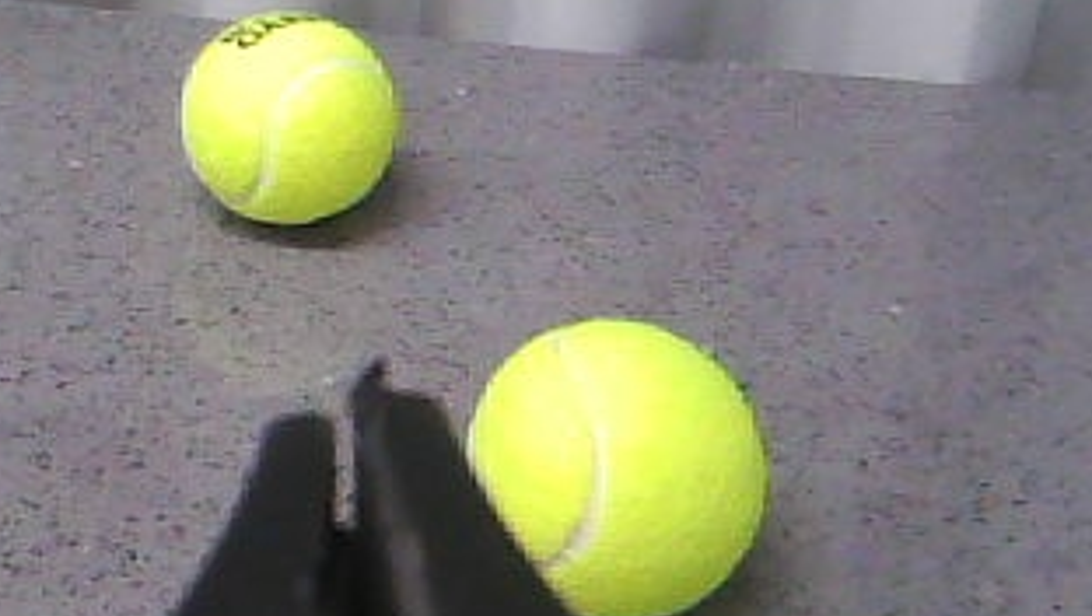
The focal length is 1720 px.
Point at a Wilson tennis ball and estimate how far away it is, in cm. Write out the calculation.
Location: (621, 460)
Edges: (537, 336), (716, 586)
Size in pixels = sqrt((716 - 537)**2 + (586 - 336)**2) = 307 px
Real size ~ 6.6 cm
Depth = focal length * real size / size in pixels = 1720 * 6.6 / 307 = 37.0 cm
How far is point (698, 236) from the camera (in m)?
0.56
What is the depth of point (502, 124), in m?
0.63
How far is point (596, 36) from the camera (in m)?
0.70
